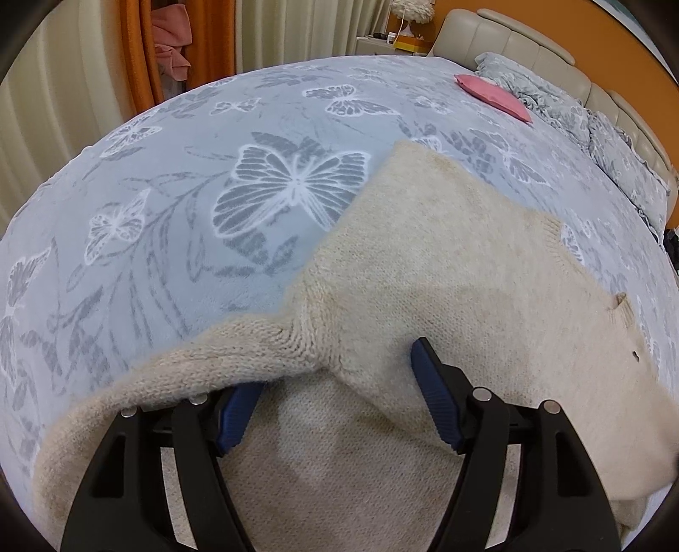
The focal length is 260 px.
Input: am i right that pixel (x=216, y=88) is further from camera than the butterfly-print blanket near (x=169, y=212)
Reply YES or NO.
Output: YES.
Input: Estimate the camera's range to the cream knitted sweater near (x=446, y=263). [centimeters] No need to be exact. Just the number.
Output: 14
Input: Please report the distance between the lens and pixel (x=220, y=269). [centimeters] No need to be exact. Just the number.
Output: 14
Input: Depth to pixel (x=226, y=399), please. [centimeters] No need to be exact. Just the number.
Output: 7
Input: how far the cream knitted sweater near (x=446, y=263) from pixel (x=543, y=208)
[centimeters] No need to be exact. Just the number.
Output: 23
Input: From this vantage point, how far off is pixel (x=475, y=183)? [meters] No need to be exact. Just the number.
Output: 0.19
